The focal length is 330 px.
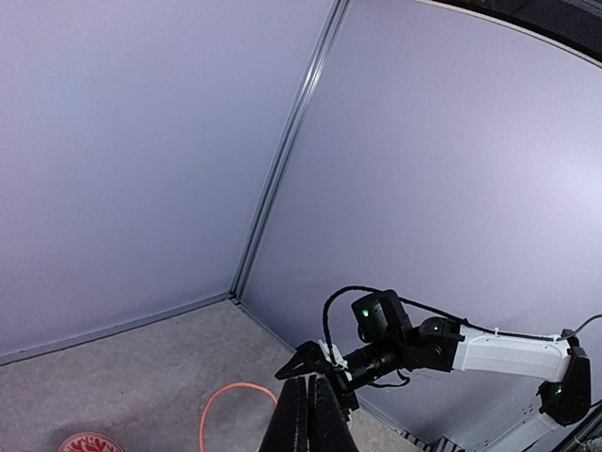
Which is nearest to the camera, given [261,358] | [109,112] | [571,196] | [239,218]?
[109,112]

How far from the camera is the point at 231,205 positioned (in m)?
0.82

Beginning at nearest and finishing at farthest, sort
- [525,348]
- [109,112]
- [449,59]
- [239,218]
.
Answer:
[525,348]
[109,112]
[449,59]
[239,218]

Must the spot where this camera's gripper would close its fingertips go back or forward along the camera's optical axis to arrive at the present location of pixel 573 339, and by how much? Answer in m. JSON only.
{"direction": "forward", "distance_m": 0.270}

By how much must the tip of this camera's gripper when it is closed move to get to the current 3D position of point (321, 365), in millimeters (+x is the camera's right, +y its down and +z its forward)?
(24, 133, 320)

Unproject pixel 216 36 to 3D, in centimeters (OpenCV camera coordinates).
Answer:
(-16.2, -36.2, 54.8)

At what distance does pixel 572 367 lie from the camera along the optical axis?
0.32 meters

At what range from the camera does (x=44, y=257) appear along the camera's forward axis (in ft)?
1.55

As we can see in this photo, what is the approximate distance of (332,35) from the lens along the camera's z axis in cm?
75.7

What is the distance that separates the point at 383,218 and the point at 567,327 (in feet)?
1.61

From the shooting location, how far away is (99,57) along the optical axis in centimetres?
40.4

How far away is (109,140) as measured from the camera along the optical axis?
1.614ft

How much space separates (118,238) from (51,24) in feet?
1.39

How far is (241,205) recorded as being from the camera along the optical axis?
0.86 m

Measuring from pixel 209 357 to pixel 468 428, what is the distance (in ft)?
2.18

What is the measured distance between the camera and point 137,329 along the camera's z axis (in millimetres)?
695

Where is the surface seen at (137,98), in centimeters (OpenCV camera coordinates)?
(-28.3, -22.1, 49.6)

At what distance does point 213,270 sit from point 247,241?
0.13 m

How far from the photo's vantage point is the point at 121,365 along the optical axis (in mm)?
581

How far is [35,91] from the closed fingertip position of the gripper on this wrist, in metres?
0.53

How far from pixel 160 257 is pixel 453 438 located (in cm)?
85.6

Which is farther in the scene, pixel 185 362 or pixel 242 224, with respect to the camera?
pixel 242 224

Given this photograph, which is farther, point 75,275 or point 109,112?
point 75,275

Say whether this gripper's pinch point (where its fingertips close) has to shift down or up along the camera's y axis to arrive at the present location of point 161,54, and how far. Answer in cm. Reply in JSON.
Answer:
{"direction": "up", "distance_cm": 34.8}

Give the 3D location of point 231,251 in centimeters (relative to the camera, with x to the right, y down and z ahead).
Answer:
(-19.7, 7.0, 91.8)

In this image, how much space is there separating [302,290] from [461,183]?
1.620ft

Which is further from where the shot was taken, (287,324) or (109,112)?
(287,324)
